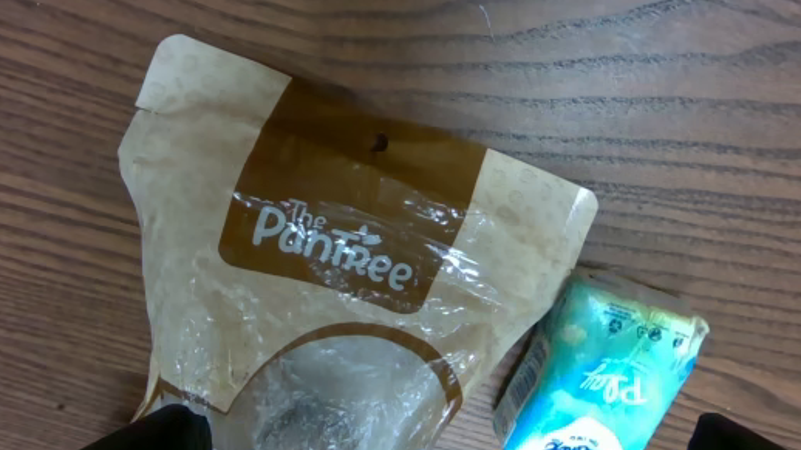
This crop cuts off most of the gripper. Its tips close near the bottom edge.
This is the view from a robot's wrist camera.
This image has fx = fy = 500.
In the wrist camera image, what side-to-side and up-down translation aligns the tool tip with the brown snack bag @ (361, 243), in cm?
Left 2.7cm and up 0.4cm.
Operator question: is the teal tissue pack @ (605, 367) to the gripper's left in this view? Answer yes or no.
No.
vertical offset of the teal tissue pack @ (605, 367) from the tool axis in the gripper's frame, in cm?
Down 3.9cm.
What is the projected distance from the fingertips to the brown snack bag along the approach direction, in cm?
8.0cm.
